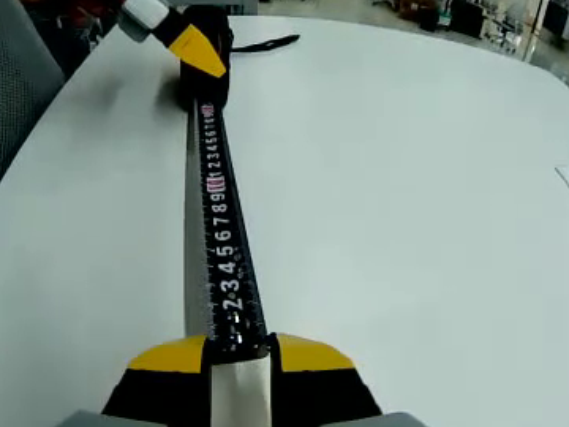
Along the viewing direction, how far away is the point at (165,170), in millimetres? 229mm
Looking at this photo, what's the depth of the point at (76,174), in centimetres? 21.2cm
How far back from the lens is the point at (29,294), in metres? 0.144m
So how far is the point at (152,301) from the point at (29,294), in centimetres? 7.5cm
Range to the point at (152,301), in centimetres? 16.0cm
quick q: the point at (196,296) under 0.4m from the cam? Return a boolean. True
